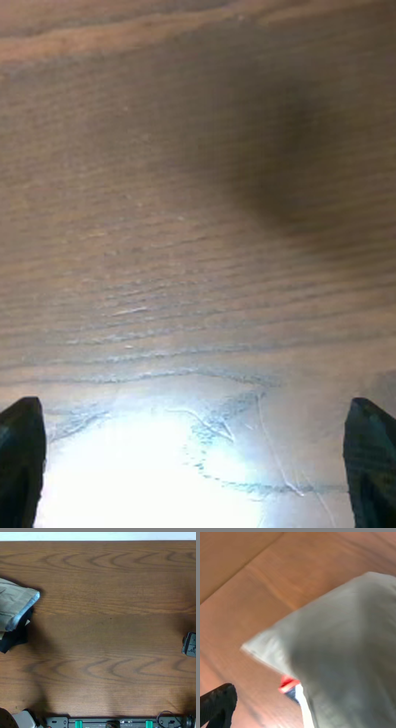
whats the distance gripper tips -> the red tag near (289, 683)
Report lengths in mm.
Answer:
235
